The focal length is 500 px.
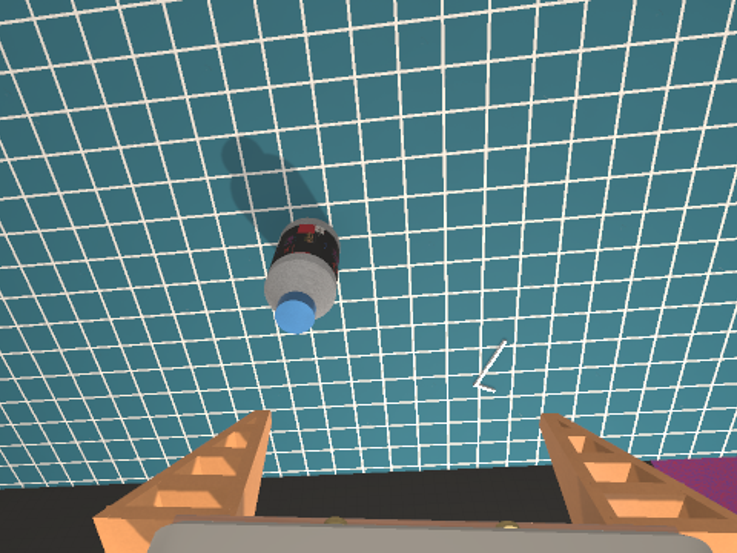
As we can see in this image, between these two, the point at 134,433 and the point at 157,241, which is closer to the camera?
the point at 157,241

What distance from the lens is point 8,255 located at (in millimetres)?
480

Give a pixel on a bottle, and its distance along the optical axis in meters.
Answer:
(303,274), 0.386 meters

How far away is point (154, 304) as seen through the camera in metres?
0.510

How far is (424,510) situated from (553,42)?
2.226ft

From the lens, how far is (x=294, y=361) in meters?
0.547

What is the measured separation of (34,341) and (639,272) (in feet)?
2.063

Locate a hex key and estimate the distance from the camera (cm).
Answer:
(487, 367), 54.8 cm

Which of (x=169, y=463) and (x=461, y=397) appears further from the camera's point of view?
(x=169, y=463)

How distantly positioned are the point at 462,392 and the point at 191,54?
430 millimetres

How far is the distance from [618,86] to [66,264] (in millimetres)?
523

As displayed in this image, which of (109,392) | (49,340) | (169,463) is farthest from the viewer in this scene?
(169,463)

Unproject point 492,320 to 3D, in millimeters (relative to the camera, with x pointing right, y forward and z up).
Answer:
(125, 523, -45)

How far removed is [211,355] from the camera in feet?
1.778

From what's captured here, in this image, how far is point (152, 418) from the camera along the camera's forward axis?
0.587 metres

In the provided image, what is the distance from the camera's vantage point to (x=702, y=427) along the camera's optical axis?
597mm

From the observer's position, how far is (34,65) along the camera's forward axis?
396 mm

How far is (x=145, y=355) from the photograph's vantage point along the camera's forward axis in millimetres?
541

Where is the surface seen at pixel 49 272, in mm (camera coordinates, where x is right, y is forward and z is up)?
(-321, 490, 4)
